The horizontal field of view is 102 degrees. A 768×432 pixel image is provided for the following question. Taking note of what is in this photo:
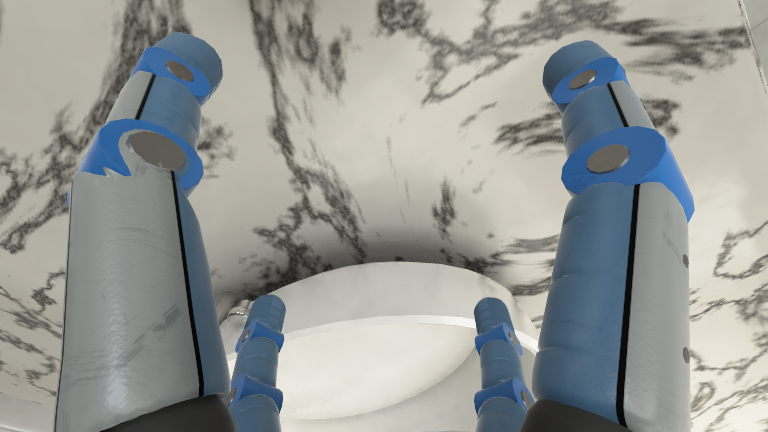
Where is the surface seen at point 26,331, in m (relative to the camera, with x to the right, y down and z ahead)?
(-0.596, 0.193, 0.522)

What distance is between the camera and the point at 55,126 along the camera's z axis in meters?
0.317

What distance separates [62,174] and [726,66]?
2.227 ft

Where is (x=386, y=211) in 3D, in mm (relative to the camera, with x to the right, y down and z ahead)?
(3, -5, 379)

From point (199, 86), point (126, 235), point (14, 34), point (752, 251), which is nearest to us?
point (126, 235)

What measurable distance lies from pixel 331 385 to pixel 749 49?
0.716m

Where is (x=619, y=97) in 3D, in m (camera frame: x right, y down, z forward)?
(0.053, -0.027, 0.070)

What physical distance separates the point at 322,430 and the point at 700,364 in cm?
75.7

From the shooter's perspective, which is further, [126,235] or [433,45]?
[433,45]

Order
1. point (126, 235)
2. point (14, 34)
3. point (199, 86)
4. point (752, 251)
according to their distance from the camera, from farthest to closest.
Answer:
point (752, 251) > point (14, 34) > point (199, 86) > point (126, 235)

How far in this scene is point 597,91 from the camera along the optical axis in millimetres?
75

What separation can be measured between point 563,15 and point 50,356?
0.916 metres

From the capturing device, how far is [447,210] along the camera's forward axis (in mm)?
379

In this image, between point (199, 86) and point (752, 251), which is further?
point (752, 251)

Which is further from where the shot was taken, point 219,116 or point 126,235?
point 219,116

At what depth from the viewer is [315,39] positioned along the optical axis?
0.272 metres

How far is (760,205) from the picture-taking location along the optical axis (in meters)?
0.375

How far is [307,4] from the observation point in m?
0.257

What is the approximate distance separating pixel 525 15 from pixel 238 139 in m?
0.290

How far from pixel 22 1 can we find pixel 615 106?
42.1 cm

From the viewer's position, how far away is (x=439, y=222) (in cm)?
38.9

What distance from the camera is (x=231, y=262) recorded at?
0.429 metres

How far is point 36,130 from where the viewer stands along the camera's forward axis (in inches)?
12.56
